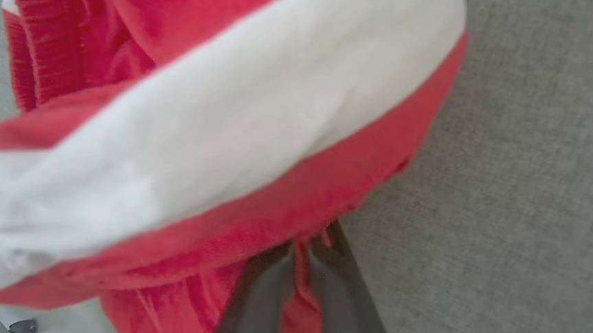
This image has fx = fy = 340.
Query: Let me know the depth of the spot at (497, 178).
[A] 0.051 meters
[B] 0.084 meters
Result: [B] 0.084 meters
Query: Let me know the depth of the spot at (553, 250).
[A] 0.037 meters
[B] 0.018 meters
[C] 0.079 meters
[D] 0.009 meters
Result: [C] 0.079 meters
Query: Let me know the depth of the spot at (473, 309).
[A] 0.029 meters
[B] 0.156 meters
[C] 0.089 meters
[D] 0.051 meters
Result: [C] 0.089 meters
